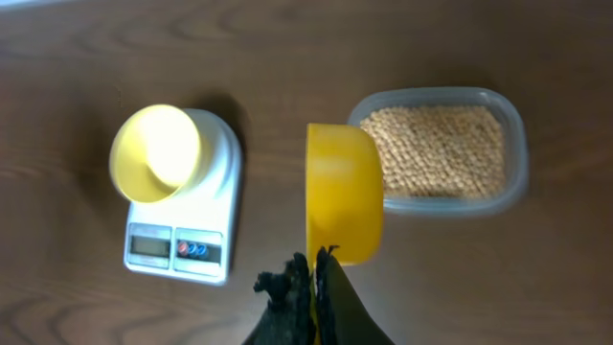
Depth of pixel column 200, row 44 from the viewer?
47.9 cm
Tell me if pixel column 540, row 205 is nearer to the camera than 50 cm. Yes or no?
Yes
depth of pixel column 156, row 129
39.0 cm
